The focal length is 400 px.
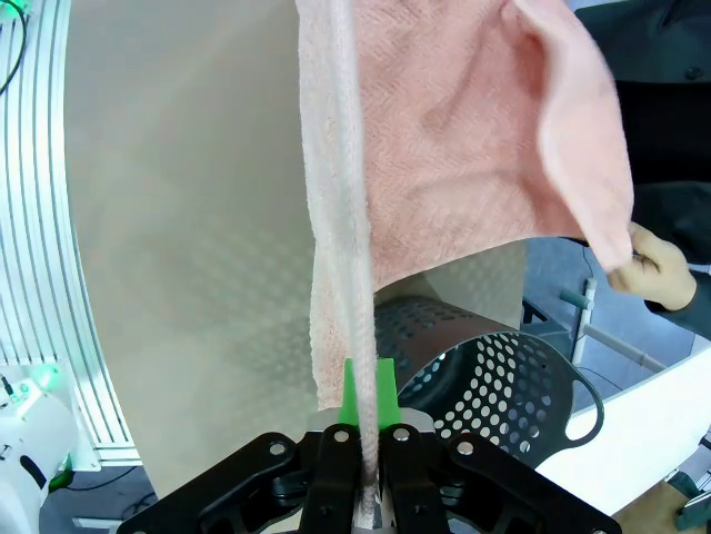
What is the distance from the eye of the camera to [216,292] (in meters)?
0.45

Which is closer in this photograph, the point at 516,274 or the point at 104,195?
the point at 104,195

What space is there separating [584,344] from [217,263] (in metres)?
1.97

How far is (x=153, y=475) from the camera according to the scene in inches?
19.36

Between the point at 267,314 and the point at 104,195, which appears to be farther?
the point at 267,314

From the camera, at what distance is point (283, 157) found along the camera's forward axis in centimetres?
43.5

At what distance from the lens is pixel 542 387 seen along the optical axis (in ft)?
1.37

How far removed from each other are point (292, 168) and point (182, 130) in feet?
0.44

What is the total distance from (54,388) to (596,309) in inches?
85.82

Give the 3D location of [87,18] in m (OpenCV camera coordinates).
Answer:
(-0.315, -0.298, 0.321)

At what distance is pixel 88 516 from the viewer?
4.520ft

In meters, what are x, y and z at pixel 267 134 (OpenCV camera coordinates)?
(-0.100, -0.156, 0.423)

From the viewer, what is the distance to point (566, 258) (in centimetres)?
171.1

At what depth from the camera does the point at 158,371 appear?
45.7cm

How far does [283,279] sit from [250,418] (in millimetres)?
201

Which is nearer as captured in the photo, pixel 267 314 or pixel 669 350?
pixel 267 314

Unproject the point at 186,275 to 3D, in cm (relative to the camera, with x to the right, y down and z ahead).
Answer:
(-19.9, 0.2, 43.8)

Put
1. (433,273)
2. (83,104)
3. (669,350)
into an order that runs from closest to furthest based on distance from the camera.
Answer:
(83,104)
(433,273)
(669,350)

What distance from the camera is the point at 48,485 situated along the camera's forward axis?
17.02 inches

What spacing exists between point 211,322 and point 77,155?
260 millimetres

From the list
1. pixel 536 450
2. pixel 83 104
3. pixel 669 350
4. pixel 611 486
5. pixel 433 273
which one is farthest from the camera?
pixel 669 350

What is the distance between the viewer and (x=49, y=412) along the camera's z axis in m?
0.51

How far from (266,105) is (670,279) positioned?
49.4 cm
